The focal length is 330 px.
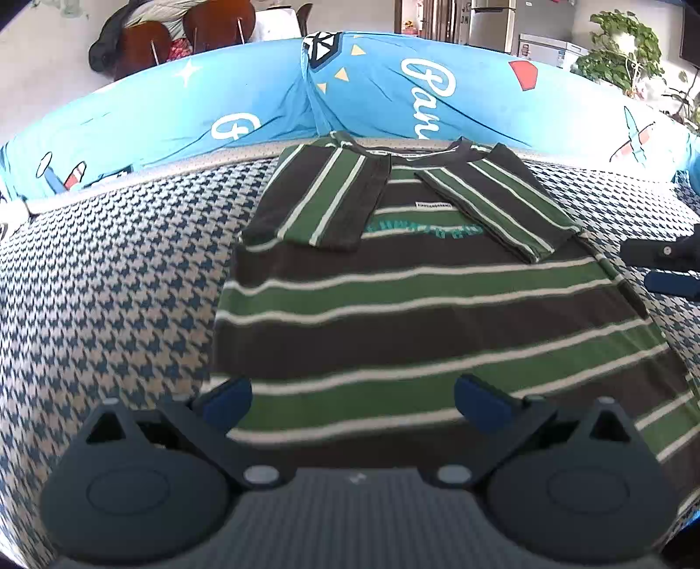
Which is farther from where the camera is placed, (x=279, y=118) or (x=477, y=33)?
(x=477, y=33)

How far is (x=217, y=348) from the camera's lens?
0.656 feet

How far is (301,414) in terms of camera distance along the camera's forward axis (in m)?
0.180

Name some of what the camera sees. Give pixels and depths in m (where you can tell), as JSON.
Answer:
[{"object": "potted plant", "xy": [621, 43]}, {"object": "striped t-shirt", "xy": [420, 315], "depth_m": 0.230}, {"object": "houndstooth bedspread", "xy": [109, 297], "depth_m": 0.248}, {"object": "blue printed cover", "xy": [245, 100], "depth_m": 0.392}]

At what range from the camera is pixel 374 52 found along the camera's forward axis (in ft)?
1.231

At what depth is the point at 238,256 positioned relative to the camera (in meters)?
0.263

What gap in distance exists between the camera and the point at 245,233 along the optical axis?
0.910 ft

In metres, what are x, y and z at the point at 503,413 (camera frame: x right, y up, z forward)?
(0.050, -0.038, 0.099)

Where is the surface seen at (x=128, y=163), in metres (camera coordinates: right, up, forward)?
(-0.382, 0.231, 0.410)

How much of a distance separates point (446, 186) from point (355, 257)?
15.3cm

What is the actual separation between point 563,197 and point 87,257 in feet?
2.013

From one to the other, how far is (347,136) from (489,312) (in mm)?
303

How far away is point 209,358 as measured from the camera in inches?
7.75

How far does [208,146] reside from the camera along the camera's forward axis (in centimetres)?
42.1

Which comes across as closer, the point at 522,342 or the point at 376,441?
the point at 376,441

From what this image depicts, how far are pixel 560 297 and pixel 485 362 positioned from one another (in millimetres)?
109

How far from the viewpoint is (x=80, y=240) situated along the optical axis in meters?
0.309

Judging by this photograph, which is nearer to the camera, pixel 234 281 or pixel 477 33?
pixel 234 281
